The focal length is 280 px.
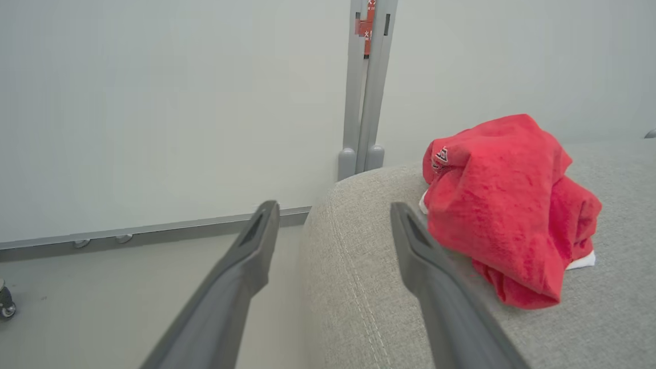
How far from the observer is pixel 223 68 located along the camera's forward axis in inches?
18.99

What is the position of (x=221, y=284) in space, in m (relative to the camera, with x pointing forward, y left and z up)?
(0.074, 0.028, -0.027)

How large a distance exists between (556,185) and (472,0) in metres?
0.467

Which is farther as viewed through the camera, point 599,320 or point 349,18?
point 349,18

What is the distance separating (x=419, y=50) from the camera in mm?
538

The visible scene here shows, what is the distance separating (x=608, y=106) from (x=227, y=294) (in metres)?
1.018

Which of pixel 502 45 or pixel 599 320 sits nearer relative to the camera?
pixel 599 320

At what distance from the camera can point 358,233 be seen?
0.284 metres

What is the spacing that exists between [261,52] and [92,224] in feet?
1.722

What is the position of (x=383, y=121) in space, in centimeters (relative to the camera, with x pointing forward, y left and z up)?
(61.3, -12.1, 13.6)

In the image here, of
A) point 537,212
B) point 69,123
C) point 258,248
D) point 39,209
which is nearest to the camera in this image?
point 258,248

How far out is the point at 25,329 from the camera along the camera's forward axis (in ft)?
1.641

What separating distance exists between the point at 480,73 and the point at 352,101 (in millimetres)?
280

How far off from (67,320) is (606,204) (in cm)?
87.8

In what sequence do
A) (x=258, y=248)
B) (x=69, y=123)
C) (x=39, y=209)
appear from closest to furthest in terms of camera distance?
1. (x=258, y=248)
2. (x=69, y=123)
3. (x=39, y=209)

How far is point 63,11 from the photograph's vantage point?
38.4 cm

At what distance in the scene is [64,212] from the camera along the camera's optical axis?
56.5cm

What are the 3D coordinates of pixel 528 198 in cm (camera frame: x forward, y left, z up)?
(17.4, -12.6, -0.9)

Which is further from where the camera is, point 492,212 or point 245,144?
point 245,144

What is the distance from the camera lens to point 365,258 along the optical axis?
260 millimetres

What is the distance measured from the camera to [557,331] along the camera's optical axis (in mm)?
181

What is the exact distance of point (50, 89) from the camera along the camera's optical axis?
43.5 centimetres

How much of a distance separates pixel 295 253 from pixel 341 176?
0.714 feet
